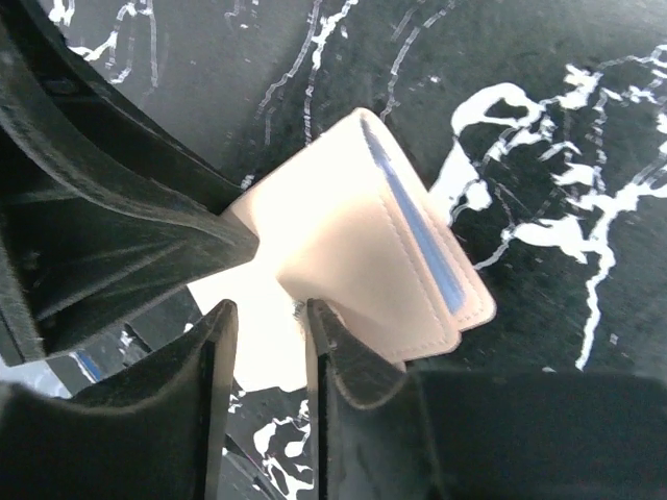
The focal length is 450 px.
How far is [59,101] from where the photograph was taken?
0.114 meters

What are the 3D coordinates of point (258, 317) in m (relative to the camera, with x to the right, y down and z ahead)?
(-0.030, 0.026, 0.176)

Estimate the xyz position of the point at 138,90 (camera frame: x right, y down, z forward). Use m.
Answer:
(-0.089, -0.073, 0.197)

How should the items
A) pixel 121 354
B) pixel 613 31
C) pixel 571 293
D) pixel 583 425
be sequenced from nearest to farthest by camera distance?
pixel 583 425
pixel 613 31
pixel 571 293
pixel 121 354

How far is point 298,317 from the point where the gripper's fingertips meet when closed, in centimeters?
2.1

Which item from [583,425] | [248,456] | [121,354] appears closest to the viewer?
[583,425]

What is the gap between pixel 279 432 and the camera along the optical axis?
21.8 centimetres

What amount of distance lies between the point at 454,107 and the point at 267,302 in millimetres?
94

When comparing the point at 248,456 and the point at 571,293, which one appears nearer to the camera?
the point at 571,293

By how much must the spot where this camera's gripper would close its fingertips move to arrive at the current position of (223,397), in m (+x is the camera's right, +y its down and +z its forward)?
(-0.006, 0.018, -0.038)

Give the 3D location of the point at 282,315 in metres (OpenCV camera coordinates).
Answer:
(-0.019, 0.025, 0.170)

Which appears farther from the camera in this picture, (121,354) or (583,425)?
(121,354)

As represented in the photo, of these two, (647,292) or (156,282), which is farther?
(156,282)

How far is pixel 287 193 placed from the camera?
0.504 feet

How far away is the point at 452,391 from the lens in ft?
0.111

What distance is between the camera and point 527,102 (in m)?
0.123

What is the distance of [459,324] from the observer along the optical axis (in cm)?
14.5

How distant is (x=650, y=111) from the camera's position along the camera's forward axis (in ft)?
0.366

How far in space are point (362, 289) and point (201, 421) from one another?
7.6 cm

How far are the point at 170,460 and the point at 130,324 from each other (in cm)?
22.3

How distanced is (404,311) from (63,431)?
112mm

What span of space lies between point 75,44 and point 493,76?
0.645 feet

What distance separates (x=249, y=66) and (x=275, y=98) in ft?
0.053

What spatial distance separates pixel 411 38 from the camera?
0.435 feet

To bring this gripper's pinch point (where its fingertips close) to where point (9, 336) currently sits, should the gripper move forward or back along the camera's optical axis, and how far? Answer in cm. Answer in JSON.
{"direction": "back", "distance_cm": 3.8}

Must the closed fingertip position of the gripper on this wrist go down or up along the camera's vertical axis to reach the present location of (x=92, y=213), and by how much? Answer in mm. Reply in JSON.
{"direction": "up", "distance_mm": 29}

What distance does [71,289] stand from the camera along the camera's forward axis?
11.7 centimetres
